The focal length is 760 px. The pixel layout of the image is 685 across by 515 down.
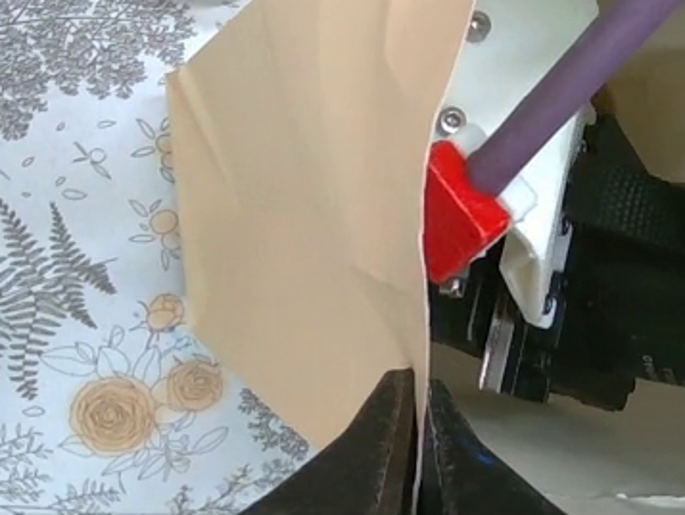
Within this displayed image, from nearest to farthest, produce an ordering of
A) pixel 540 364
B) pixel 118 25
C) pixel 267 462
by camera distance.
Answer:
1. pixel 540 364
2. pixel 118 25
3. pixel 267 462

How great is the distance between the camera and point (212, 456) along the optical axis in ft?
1.281

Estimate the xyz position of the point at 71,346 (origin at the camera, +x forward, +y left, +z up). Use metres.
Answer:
(0.372, 0.128, -0.043)

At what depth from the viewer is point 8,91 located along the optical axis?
0.353m

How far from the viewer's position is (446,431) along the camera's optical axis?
10.6 cm

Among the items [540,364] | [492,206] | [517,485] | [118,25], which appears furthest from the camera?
[118,25]

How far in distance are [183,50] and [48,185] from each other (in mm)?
87

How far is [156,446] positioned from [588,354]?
252mm

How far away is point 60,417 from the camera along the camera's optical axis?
0.375m

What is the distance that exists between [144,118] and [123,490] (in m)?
0.184

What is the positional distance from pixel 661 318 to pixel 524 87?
3.09 inches

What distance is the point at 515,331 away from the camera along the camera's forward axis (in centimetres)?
18.5

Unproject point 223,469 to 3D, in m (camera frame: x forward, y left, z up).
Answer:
(0.392, 0.061, -0.110)

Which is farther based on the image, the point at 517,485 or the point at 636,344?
the point at 636,344

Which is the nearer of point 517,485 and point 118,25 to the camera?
point 517,485

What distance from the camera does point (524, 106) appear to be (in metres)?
0.116

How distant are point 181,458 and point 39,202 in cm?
14.1

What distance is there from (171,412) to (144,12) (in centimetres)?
19.0

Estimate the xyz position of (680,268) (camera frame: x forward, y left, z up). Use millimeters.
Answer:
(178, -83, -2)

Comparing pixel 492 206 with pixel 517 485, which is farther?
pixel 492 206

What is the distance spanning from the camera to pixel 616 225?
0.583ft

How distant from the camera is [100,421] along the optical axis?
37.8cm

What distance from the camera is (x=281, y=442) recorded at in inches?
15.59
